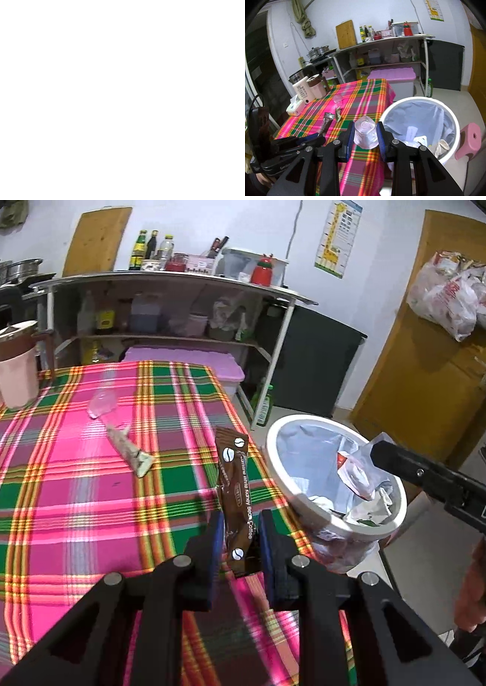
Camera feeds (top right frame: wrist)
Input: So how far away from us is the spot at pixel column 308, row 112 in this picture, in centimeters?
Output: 43
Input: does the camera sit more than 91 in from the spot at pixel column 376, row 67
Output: Nope.
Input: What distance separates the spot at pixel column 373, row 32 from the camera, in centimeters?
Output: 92
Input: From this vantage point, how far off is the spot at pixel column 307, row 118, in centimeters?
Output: 39
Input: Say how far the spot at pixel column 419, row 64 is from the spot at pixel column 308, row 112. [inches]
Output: 54
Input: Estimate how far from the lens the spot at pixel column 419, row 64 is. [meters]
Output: 1.05
